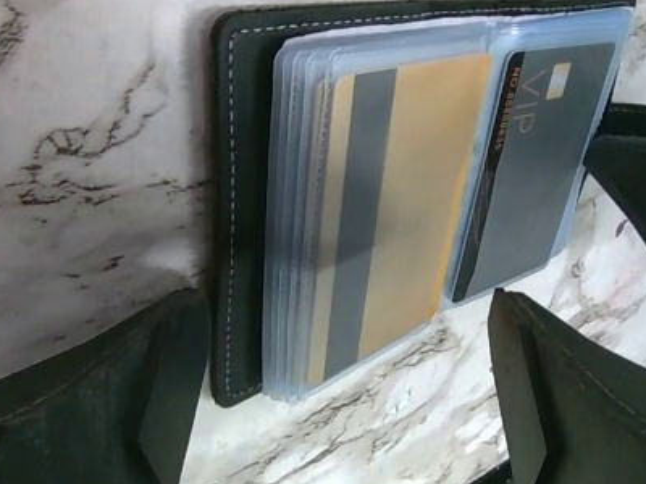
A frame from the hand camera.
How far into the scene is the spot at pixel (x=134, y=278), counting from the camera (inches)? ~5.7 inches.
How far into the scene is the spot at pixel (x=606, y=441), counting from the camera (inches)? ~3.1 inches.
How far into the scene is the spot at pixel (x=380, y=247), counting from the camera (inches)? ~6.5 inches.
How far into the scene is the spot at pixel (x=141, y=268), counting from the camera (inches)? ~5.6 inches.
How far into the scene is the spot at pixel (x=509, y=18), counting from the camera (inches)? ~6.5 inches.
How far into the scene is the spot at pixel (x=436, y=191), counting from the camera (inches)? ~6.7 inches.
